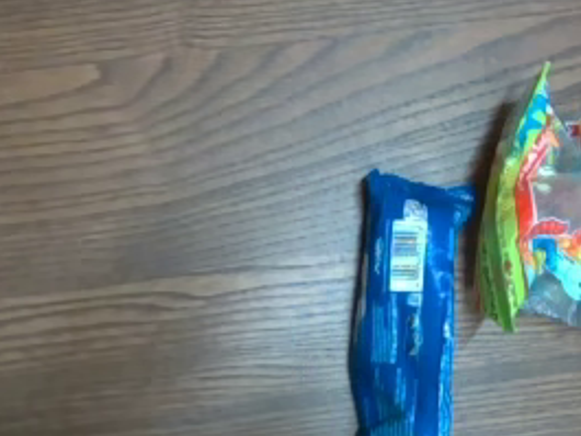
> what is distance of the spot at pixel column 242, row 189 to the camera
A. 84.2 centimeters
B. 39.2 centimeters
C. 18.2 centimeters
B.
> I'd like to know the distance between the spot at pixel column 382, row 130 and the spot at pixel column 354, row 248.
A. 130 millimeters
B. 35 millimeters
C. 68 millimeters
C.
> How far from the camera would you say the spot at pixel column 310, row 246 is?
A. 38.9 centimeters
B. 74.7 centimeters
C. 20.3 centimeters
A.
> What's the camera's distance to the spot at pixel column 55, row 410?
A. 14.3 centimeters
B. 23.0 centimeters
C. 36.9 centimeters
C.
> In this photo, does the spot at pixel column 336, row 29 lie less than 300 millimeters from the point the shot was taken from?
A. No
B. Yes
A.
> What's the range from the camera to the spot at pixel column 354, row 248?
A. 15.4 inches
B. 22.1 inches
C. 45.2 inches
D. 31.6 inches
A.
